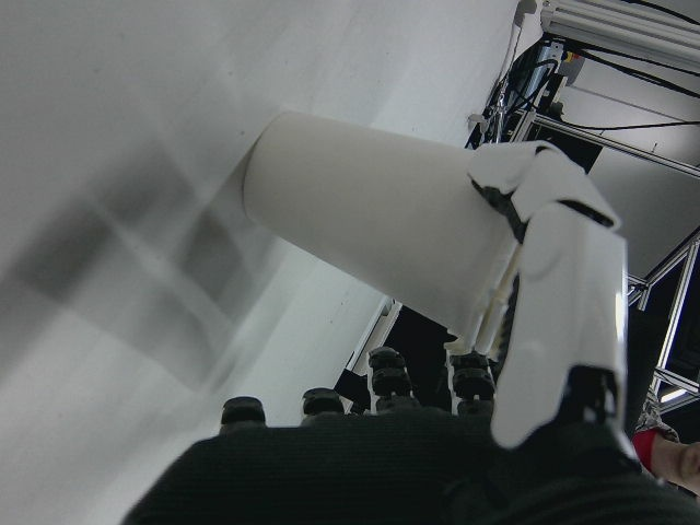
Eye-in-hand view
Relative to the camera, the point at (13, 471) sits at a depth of 0.15 meters.
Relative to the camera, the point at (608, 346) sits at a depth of 0.08 meters.
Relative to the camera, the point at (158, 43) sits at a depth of 0.14 meters.
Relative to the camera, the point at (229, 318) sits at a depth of 0.25 meters.
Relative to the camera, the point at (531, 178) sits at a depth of 0.10 meters.
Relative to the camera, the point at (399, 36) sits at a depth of 0.30 meters.
